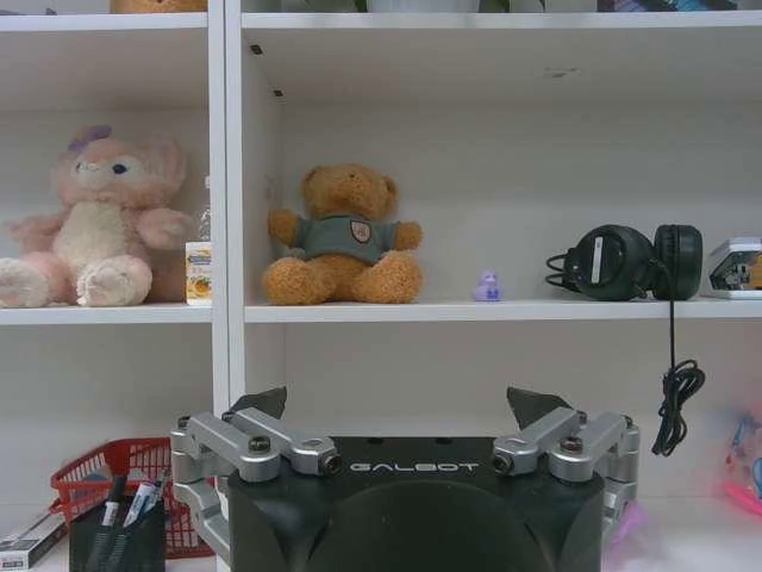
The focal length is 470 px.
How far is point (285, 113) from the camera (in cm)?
77.5
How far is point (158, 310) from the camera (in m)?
0.547
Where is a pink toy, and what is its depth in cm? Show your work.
Position in the image: (88, 256)
Edge pixels: (30, 216), (187, 216)
Size in pixels = 187 - 30 = 157 px
True size ~ 22.4 cm
Depth = focal length * true size / size in pixels = 470 * 22.4 / 157 = 67.1 cm
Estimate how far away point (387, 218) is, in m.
0.777
